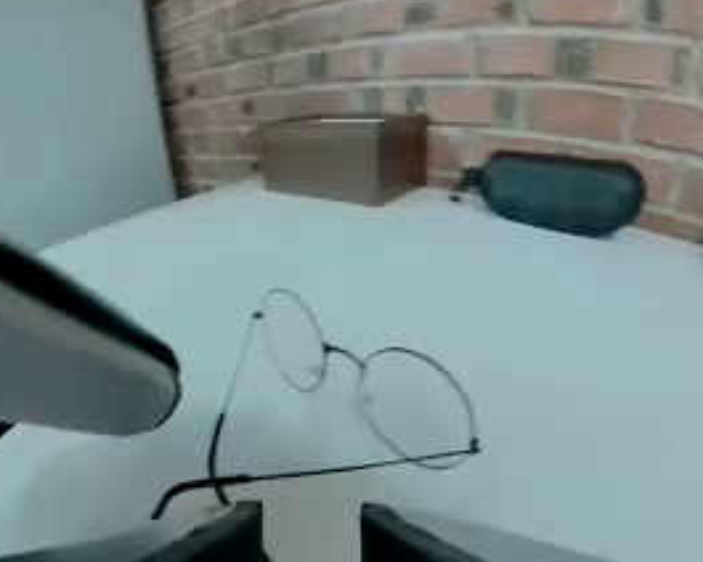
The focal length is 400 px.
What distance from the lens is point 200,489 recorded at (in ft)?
0.506

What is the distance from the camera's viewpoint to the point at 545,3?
0.372m

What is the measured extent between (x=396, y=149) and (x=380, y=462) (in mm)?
382

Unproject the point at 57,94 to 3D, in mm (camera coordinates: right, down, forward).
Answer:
(-521, -350, 581)

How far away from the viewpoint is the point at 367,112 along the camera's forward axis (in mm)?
563

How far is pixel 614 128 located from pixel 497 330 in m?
0.305

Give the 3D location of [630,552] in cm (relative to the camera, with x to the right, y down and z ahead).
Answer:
(10.8, 10.0, 11.8)

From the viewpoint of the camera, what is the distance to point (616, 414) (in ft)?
0.583

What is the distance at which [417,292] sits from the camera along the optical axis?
0.956 feet

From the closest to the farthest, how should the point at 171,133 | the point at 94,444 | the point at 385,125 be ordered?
1. the point at 94,444
2. the point at 385,125
3. the point at 171,133

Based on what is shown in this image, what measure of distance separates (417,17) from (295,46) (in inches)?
8.49

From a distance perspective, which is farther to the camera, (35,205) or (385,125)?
(35,205)

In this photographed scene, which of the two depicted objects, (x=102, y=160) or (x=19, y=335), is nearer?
(x=19, y=335)

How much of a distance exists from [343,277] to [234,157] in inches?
22.61

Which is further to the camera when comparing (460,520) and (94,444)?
(94,444)

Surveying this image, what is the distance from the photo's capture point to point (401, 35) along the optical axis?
0.485m

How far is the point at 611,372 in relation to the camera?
0.205 metres

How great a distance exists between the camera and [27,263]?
4.87 inches

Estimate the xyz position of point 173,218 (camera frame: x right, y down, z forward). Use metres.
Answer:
(-0.233, -0.085, 0.496)

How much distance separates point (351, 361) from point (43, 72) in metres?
0.755

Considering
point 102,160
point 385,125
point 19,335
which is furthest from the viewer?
point 102,160

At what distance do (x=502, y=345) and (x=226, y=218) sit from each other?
0.362 metres

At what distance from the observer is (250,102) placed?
0.693 meters
